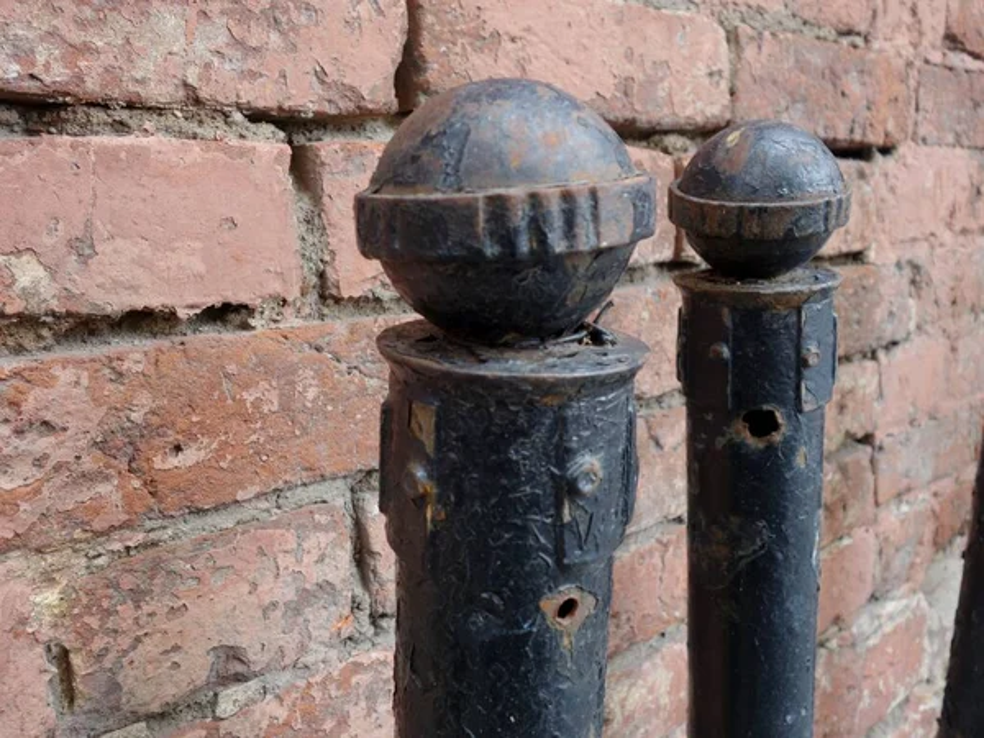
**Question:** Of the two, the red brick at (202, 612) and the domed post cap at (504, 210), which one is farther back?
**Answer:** the red brick

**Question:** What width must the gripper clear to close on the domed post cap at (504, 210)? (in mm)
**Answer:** 98 millimeters

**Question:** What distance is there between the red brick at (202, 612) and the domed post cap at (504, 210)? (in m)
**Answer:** 0.318 meters

